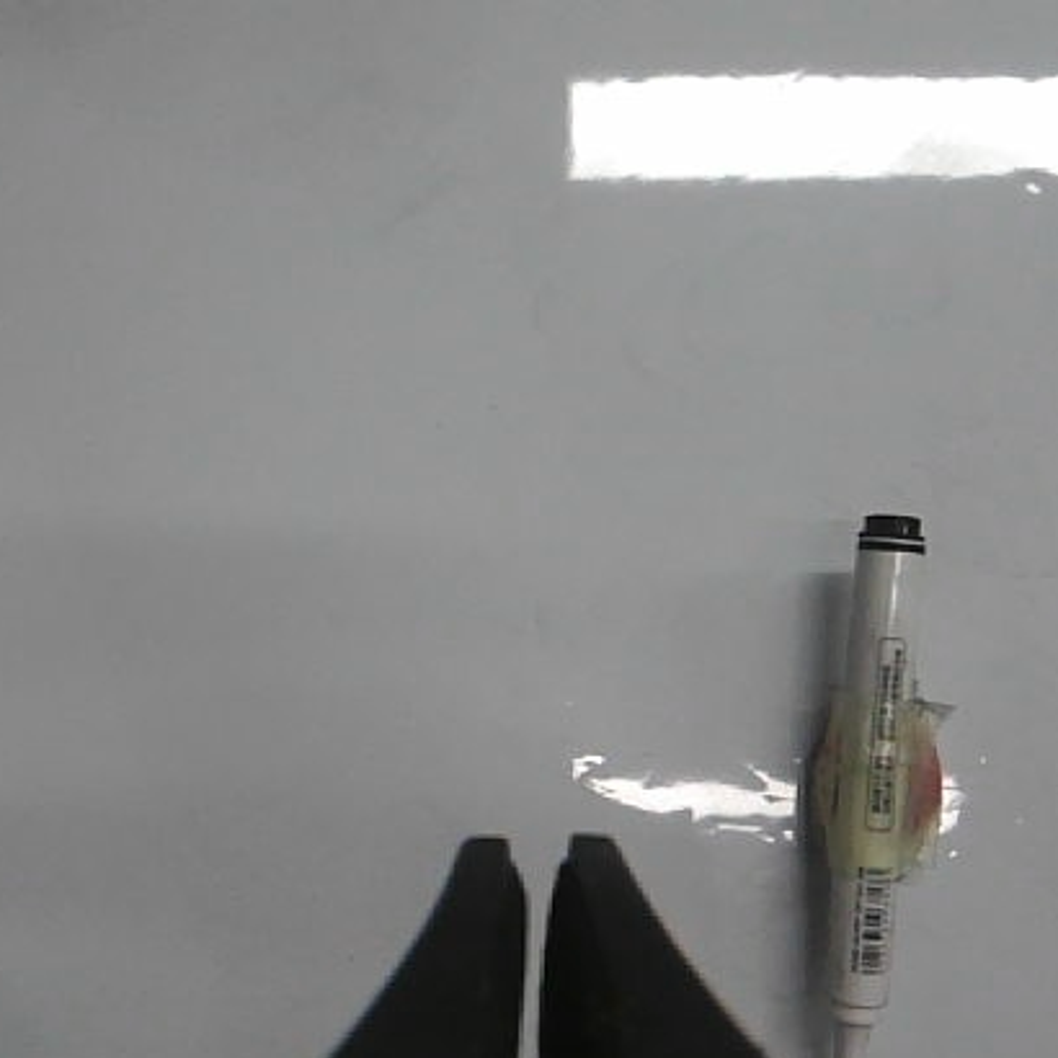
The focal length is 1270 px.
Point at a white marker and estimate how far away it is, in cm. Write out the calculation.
Location: (881, 767)
Edge pixels: (877, 517), (877, 1020)
Size in the image = 1020 − 517 = 503 px
Actual size ≈ 11.6 cm
Depth = focal length × actual size / size in the image = 1270 × 11.6 / 503 = 29.3 cm
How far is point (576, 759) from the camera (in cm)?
31.7
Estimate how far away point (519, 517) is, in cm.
32.1
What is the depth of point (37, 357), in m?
0.32
